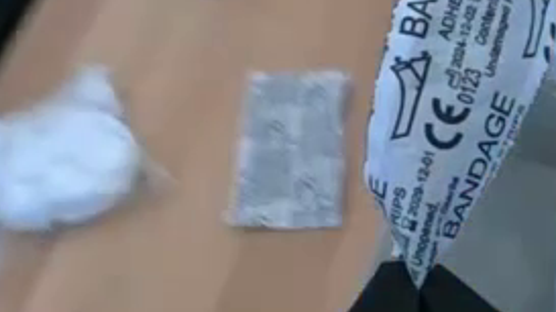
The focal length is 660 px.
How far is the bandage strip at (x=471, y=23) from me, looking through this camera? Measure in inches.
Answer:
I'd say 3.7 inches.
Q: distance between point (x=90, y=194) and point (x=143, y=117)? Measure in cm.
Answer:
Somewhere around 5.6 centimeters.
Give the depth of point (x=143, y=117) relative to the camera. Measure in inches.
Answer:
Maybe 14.6 inches.
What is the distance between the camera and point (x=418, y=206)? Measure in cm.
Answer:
About 9.7 centimeters from the camera.
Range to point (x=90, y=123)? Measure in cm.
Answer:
The depth is 35.5 centimeters.
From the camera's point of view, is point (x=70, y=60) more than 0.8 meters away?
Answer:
no
